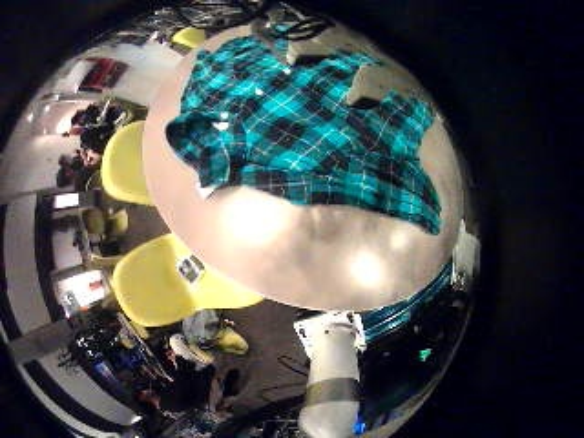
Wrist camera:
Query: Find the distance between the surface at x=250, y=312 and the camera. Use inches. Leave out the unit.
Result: 47.4
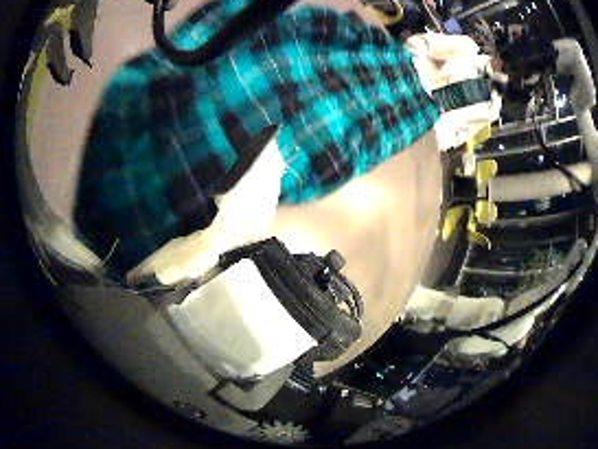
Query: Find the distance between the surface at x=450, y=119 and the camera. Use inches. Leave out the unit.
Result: 19.4
